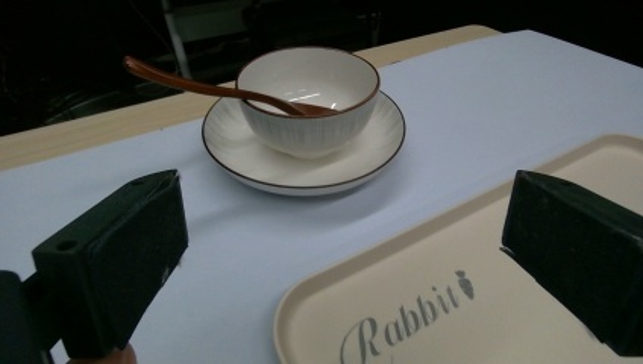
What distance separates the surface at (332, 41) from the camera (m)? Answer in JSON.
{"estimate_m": 1.14}

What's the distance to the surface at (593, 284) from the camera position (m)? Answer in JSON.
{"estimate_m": 0.07}

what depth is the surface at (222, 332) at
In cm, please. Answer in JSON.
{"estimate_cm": 19}

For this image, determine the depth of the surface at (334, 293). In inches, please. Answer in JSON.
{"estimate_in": 8}

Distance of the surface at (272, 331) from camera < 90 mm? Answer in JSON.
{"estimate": false}

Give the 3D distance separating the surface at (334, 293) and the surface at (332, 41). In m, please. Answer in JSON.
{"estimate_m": 1.09}

